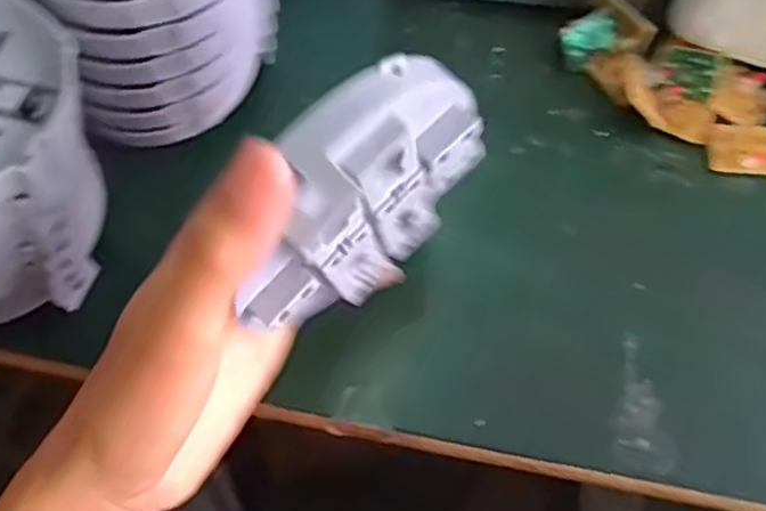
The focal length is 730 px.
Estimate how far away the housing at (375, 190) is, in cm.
23.0
